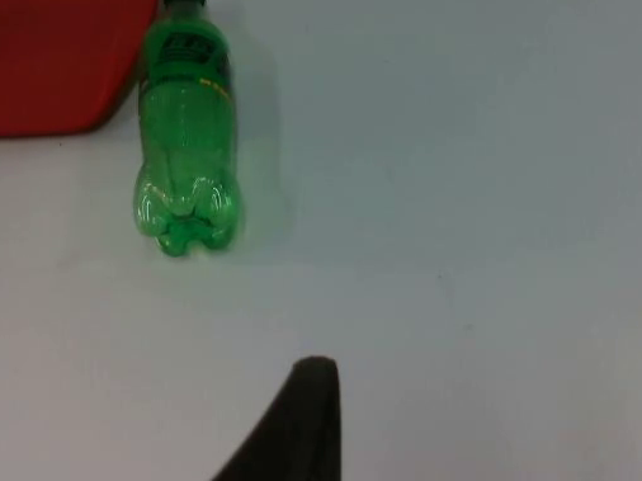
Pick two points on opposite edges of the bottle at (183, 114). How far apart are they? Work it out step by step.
Physical size ≈ 5.9 cm
Opposite edges: (140, 117), (235, 111)
Size in pixels = √((235 − 140)² + (117 − 111)²) = 95 px
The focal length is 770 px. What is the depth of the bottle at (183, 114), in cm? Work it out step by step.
Depth = focal length × physical size ÷ size in pixels = 770 × 5.9 ÷ 95 = 47.8 cm
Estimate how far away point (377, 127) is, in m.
0.542
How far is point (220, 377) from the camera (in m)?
0.423
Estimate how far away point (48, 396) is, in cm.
41.7
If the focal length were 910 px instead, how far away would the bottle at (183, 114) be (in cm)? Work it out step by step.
Depth = focal length × physical size ÷ size in pixels = 910 × 5.9 ÷ 95 = 56.5 cm
